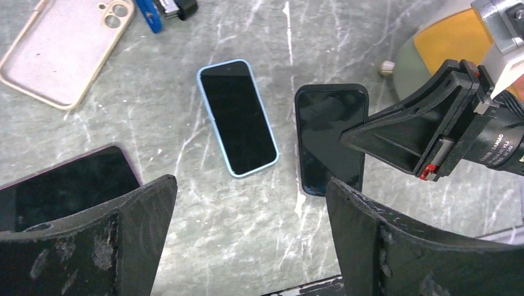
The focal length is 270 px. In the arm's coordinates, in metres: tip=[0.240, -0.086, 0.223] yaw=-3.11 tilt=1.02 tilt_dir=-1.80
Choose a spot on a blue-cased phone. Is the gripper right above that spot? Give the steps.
Blue-cased phone: at (230, 92)
Spot straight below the gripper: (193, 175)
Offset right in the picture ≈ 0.042 m
Offset up in the picture ≈ 0.109 m
Picture right, in the arm's axes = (cos(yaw), sin(yaw)) = (cos(-3.11), sin(-3.11)) = (-1.000, -0.032)
Picture up, in the arm's axes = (-sin(yaw), cos(yaw)) = (0.032, -1.000)
Move = offset right × picture right + offset up × picture up = 0.042 × (-1.000, -0.032) + 0.109 × (0.032, -1.000) = (-0.039, -0.110) m
Goal = tip + move = (0.240, -0.086) + (-0.039, -0.110) = (0.201, -0.196) m
Distance to move = √((-0.039)² + (-0.110)²) = 0.117 m
Lined up (within 0.02 m)? 0.117 ≥ 0.02, so no
